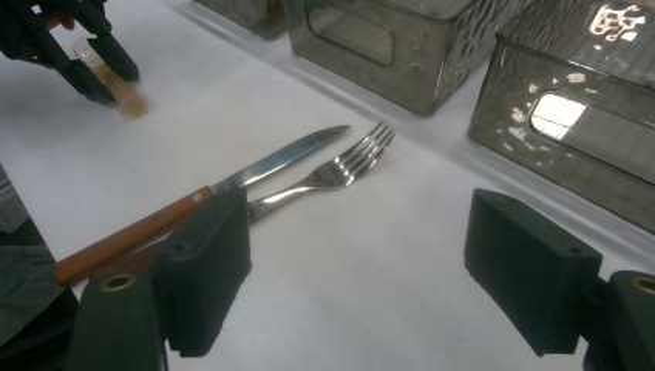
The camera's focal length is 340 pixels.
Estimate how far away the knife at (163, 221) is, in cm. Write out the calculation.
Actual span ≈ 20.4 cm
Opposite edges: (55, 278), (348, 126)
Span in the image = sqrt((348 - 55)^2 + (278 - 126)^2) = 330 px
Depth = focal length * actual span / span in the image = 340 * 20.4 / 330 = 21.0 cm
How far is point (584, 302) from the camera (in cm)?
7.0
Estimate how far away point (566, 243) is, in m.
0.07
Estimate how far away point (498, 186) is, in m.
0.21
